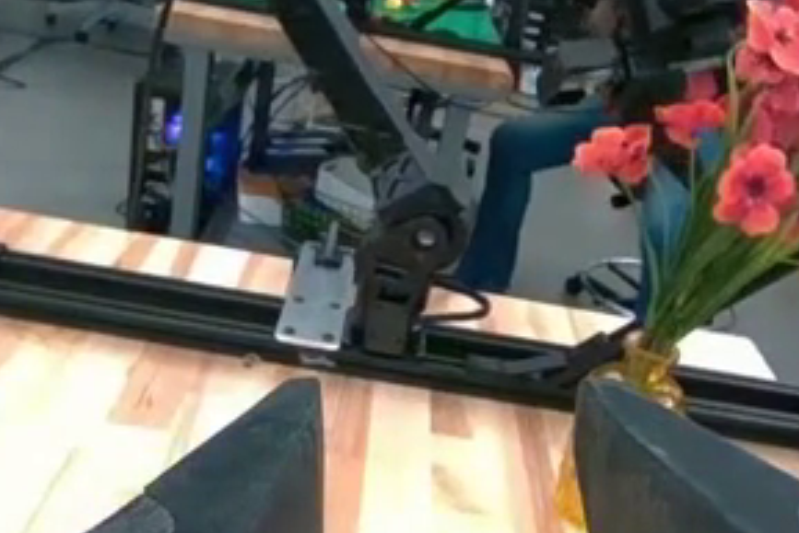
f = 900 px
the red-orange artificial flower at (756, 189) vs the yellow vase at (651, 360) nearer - the red-orange artificial flower
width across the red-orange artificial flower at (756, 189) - 3cm
